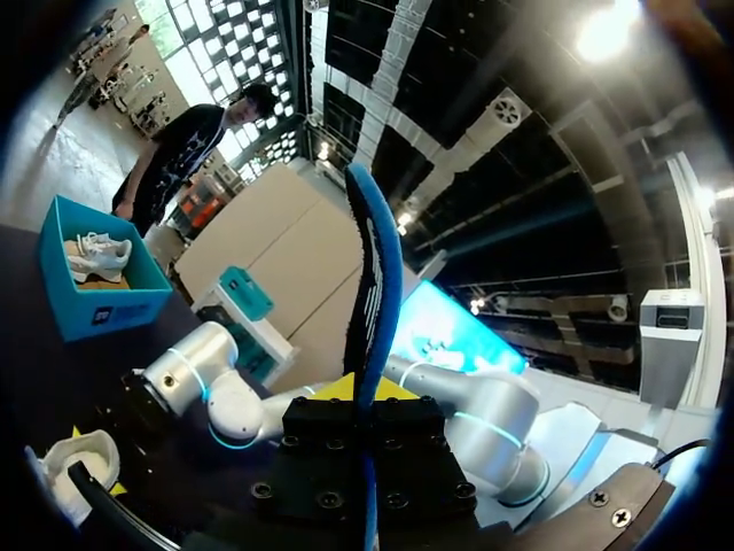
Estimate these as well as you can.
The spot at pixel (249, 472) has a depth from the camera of 1.3 feet.
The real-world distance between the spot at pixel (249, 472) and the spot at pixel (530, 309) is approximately 24.4 feet.
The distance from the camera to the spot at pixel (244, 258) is 6.9 feet.
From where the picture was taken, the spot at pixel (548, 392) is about 6.0 feet away.
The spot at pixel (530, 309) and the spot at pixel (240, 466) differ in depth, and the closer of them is the spot at pixel (240, 466).
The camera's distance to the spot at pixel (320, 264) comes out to 7.0 feet.
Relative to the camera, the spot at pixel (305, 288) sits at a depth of 6.8 feet.
